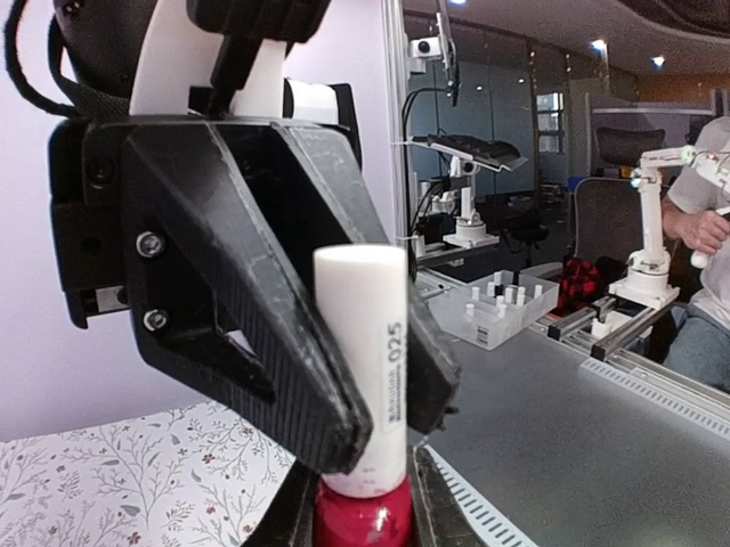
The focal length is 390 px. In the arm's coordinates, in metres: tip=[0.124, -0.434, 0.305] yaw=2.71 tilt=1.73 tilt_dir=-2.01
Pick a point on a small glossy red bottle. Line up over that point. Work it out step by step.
Small glossy red bottle: pixel (346, 521)
Where the gripper would land: (362, 465)
Gap right in the image ≈ -0.002 m
Gap up in the image ≈ -0.029 m
Image right, in the arm's axes = (cos(yaw), sin(yaw)) = (cos(2.71), sin(2.71)) = (-0.908, 0.418)
Image up, in the arm's axes = (-sin(yaw), cos(yaw)) = (-0.418, -0.908)
Move = gap right × image right + gap up × image up = -0.002 × (-0.908, 0.418) + (-0.029) × (-0.418, -0.908) = (0.014, 0.025) m
New position = tip + move = (0.124, -0.434) + (0.014, 0.025) = (0.138, -0.409) m
Distance to move = √(0.014² + 0.025²) = 0.029 m
Lined up already (within 0.02 m)? 0.029 ≥ 0.02, so no
